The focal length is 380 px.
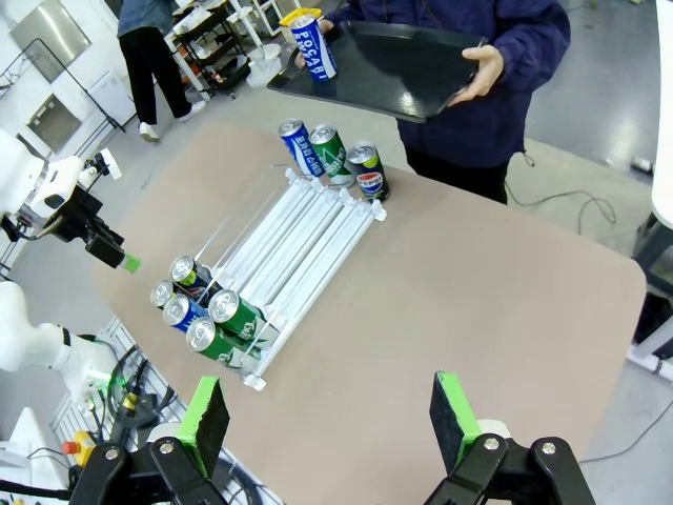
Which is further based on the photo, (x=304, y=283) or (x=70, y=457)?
(x=70, y=457)

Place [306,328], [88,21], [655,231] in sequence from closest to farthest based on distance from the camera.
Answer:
[306,328], [655,231], [88,21]

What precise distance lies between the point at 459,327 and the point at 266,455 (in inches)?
13.96

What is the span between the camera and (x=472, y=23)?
540mm

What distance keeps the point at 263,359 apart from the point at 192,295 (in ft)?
0.56

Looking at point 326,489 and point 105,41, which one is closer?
point 326,489

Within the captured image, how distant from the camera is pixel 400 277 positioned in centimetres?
60.9

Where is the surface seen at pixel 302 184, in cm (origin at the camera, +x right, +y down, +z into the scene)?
(-7.2, -15.6, 77.5)

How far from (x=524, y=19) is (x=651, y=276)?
114.3 cm

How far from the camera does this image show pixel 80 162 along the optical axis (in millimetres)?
421

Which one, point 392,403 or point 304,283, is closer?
point 392,403

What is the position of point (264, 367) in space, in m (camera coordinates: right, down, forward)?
(-0.121, 0.178, 0.608)

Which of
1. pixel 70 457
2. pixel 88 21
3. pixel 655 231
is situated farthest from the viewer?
pixel 88 21

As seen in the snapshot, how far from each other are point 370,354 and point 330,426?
126 mm

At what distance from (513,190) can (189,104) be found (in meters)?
2.58

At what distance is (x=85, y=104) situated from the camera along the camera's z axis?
3.30 meters

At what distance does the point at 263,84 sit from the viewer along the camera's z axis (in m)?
2.75

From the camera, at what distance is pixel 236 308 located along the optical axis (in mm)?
510

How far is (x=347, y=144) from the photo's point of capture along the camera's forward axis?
82.84 inches

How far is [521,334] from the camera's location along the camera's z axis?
499mm

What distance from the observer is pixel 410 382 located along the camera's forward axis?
0.52 metres

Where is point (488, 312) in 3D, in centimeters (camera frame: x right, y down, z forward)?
(22.4, 7.8, 53.2)

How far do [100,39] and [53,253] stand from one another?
7.588ft
